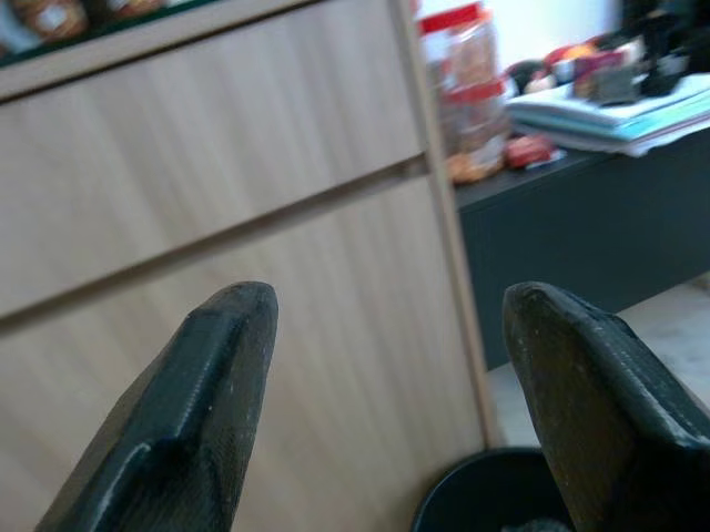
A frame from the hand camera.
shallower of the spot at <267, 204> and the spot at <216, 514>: spot at <216, 514>
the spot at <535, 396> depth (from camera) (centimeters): 9
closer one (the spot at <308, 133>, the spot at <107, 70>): spot at <107, 70>
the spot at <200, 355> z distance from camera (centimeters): 7
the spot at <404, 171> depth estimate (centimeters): 43
